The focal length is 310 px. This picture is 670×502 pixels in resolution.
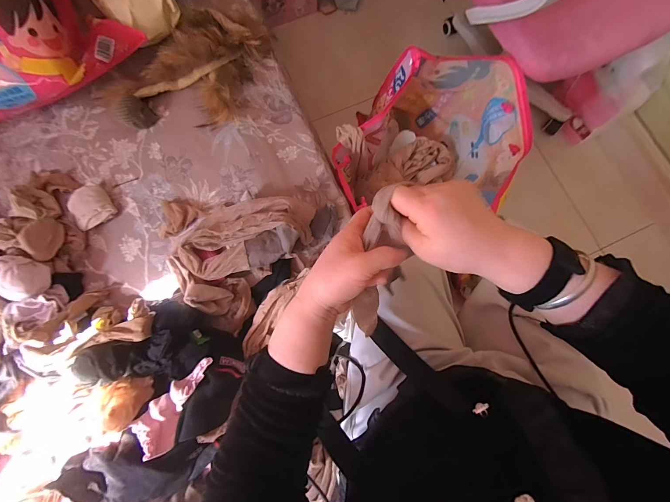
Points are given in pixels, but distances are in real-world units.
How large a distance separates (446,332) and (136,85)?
28.69 inches

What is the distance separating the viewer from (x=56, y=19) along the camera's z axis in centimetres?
52.4

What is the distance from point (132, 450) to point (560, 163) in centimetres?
134.4

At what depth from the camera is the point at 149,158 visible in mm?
622

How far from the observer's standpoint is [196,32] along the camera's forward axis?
1.925 feet

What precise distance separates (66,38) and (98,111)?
0.13 m

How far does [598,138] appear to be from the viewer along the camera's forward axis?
3.527 ft

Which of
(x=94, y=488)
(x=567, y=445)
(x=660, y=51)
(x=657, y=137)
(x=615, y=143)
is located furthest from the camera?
(x=615, y=143)

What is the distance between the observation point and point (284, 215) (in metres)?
0.54

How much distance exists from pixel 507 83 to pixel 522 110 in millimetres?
79

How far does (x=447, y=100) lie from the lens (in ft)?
2.69

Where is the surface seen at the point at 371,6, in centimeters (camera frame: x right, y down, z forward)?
(14.0, -92.1, 118.1)

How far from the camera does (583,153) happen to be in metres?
1.05

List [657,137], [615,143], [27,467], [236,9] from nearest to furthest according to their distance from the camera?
[27,467] → [236,9] → [657,137] → [615,143]

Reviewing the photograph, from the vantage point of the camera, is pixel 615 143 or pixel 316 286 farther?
pixel 615 143

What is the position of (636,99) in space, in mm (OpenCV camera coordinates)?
(899, -450, 922)

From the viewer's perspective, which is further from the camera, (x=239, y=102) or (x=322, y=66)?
(x=322, y=66)

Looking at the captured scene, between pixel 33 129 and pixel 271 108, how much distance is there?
1.569 feet

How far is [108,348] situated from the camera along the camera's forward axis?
1.465 ft

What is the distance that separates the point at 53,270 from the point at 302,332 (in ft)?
1.75

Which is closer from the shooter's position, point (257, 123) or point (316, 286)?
point (316, 286)

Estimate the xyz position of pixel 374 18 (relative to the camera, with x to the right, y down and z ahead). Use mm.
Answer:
(151, -880, 1188)

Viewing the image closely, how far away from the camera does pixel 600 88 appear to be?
90.2 centimetres
